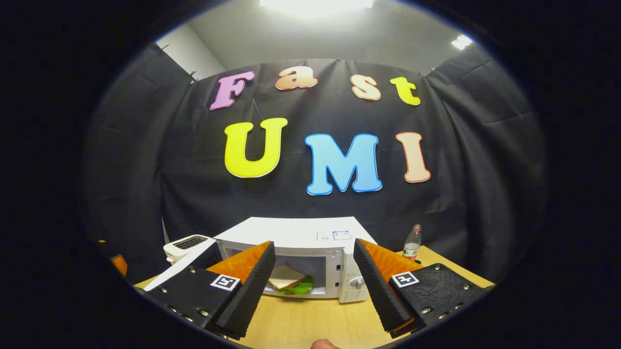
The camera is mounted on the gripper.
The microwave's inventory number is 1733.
<question>In this picture, how far from the camera is the sandwich near <290, 280>?</question>
<answer>Approximately 34 centimeters</answer>
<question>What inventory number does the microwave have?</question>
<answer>Number 1733</answer>
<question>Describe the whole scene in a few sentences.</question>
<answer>A fisheye view shows two black and orange gripper fingers reaching toward a white microwave with its door open, with bread and something green in front of its cavity. A clear bottle stands to the right on a light wooden surface. Behind it all, large colourful letters spelling "Fast UMI" hang on a black curtain.</answer>
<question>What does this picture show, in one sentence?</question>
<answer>A two-fingered gripper faces an open white microwave on a table, with colourful letters on a black backdrop behind it.</answer>
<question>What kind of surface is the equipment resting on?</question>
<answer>It rests on a light wooden tabletop.</answer>
<question>What's the distance to the bottle near <412, 242> from the camera position?</question>
<answer>Approximately 42 centimeters</answer>
<question>Can you measure the sandwich near <290, 280> to the bottle near <412, 242>?</question>
<answer>Approximately 42 centimeters</answer>
